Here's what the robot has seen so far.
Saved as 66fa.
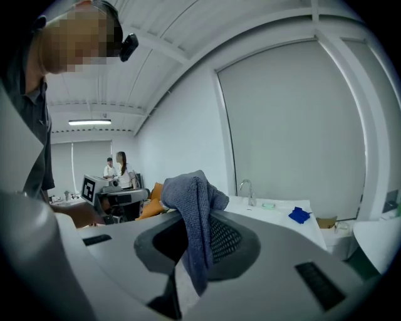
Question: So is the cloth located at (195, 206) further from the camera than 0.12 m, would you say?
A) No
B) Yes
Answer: A) No

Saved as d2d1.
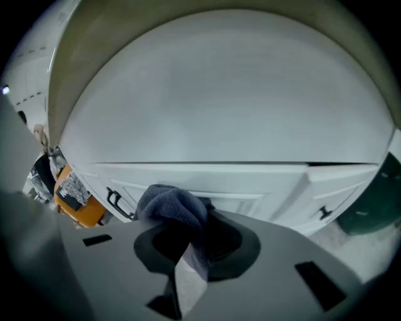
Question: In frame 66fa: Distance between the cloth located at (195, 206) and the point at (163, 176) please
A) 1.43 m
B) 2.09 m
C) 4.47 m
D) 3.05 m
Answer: B) 2.09 m

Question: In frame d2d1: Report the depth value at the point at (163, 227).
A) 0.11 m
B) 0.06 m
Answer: B) 0.06 m

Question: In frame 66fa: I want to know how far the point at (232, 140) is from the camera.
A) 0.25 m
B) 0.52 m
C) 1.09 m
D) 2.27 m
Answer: C) 1.09 m

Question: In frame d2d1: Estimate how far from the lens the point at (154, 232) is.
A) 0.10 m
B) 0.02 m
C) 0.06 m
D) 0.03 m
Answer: C) 0.06 m

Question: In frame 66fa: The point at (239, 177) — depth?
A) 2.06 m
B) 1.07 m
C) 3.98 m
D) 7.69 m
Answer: B) 1.07 m

